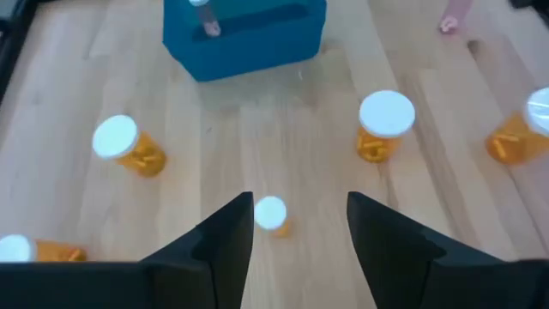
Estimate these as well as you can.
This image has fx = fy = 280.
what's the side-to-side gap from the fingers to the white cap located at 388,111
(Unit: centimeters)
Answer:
Right: 8.4 cm.
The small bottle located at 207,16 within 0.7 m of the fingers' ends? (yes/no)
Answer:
Yes.
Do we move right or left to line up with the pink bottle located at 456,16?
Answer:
Right.
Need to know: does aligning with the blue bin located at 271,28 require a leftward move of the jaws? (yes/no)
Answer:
Yes.
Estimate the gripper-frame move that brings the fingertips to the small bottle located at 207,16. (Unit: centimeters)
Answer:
Left: 10.1 cm, up: 10.4 cm, forward: 29.9 cm.
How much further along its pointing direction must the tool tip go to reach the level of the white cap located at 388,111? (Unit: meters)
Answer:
~0.139 m.
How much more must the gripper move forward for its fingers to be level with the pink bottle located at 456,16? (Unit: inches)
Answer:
~10.3 in.
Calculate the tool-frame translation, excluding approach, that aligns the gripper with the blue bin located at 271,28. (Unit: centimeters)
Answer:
Left: 1.7 cm, up: 8.4 cm.
